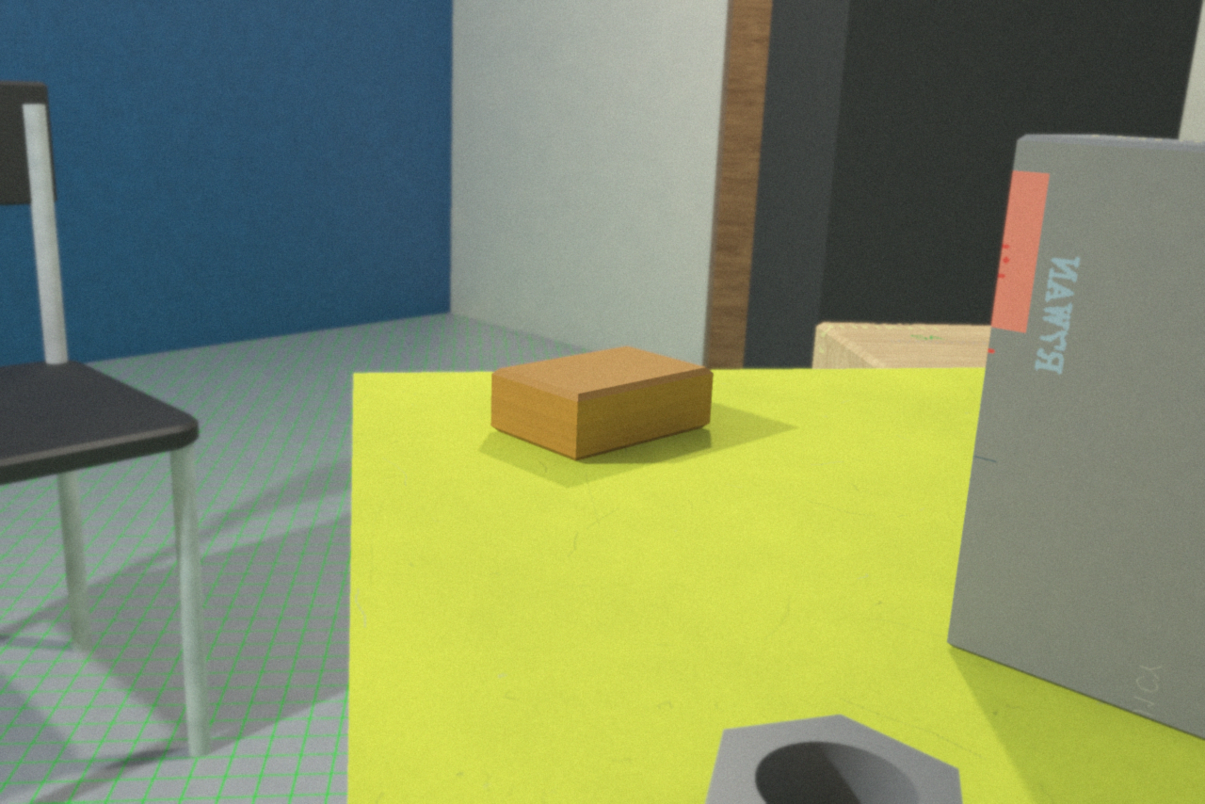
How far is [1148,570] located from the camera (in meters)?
0.154

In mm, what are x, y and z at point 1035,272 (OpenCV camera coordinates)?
(61, -18, 157)

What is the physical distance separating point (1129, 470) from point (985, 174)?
4.416 feet

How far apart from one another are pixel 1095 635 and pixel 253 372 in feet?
11.219

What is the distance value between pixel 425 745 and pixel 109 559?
2122mm

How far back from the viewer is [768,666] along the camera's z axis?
169mm

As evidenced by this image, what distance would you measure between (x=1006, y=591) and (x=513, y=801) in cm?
8.2

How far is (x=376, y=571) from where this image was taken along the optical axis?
195mm

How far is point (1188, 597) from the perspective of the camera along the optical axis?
151mm

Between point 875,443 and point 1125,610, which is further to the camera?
point 875,443

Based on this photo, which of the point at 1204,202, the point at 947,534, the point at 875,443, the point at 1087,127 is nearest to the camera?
the point at 1204,202

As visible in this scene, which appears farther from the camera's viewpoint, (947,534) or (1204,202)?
(947,534)

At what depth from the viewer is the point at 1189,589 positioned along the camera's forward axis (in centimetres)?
15.1

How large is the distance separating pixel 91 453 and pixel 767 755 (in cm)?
130.1

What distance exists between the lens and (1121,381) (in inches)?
5.99

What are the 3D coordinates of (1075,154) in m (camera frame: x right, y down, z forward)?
(0.064, -0.033, 0.151)

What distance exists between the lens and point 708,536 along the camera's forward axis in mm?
217

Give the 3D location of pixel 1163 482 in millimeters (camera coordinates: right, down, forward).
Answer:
(76, 11, 151)

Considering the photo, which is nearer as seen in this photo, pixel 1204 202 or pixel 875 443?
pixel 1204 202

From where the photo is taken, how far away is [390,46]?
3929 millimetres

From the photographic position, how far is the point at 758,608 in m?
0.187

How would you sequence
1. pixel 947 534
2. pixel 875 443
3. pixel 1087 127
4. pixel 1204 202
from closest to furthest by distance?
pixel 1204 202
pixel 947 534
pixel 875 443
pixel 1087 127

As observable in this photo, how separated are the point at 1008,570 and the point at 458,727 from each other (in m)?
0.084
